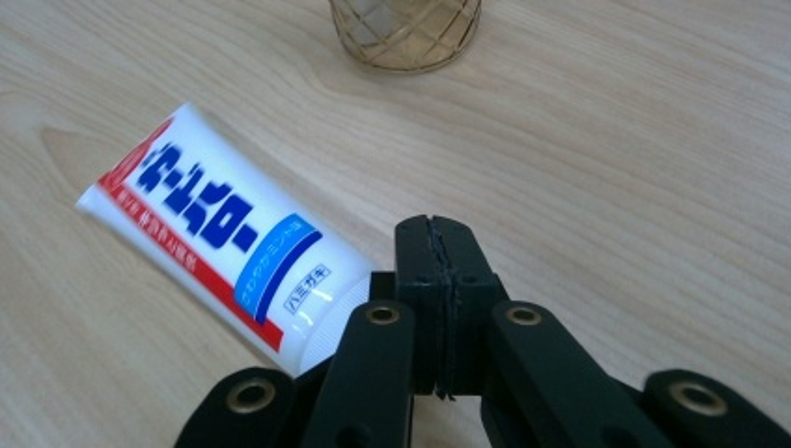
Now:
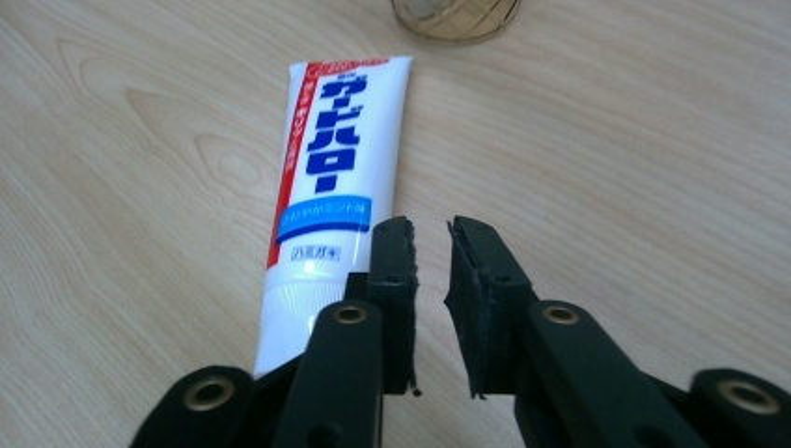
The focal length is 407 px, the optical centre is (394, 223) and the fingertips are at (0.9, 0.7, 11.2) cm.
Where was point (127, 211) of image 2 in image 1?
[27, 272]
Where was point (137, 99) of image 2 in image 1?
[52, 140]
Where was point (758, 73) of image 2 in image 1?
[735, 103]
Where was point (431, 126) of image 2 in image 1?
[375, 168]
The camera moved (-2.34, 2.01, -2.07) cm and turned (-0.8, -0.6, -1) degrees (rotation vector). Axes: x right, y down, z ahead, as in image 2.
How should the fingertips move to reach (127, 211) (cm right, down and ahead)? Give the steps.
Same point in image 1: (27, 272)
Lens distortion: small
Without the rotation = (27, 272) rotated by (0.8, 0.6, 1) degrees = (34, 260)
Parallax in x = 34 - 127 = -93 px
Pixels from centre = 34 - 394 = -360 px
Depth = (focal length * move right - pixels from centre * move ahead) / parallax = (407 * (-2.34) - (-360) * (-2.07)) / (-93) = (-952.38 - 745.2) / (-93) = -1697.58 / (-93) = 18.3 cm
Right of the camera = (x - centre x) * depth / focal length = (127 - 394) * 18.3 / 407 = -12.0 cm
Down from the camera = (y - centre y) * depth / focal length = (211 - 223) * 18.3 / 407 = -0.5 cm
From the fingertips = (right, down, depth) - fingertips = (-12.0, -0.5, 18.3) - (0.9, 0.7, 11.2) = (-12.9, -1.2, 7.1) cm
Between the fingers? no
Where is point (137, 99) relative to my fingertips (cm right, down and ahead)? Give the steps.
Same point in image 1: (52, 140)
Lens distortion: small
Without the rotation = (52, 140) rotated by (0.8, 0.6, 1) degrees = (60, 129)
Parallax in x = 60 - 137 = -77 px
Pixels from centre = 60 - 394 = -334 px
Depth = (focal length * move right - pixels from centre * move ahead) / parallax = (407 * (-2.34) - (-334) * (-2.07)) / (-77) = (-952.38 - 691.38) / (-77) = -1643.76 / (-77) = 21.3 cm
Right of the camera ~ -13.6 cm
Down from the camera ~ -6.5 cm
From the fingertips = (right, down, depth) - fingertips = (-13.6, -6.5, 21.3) - (0.9, 0.7, 11.2) = (-14.5, -7.2, 10.1) cm
Between the fingers? no
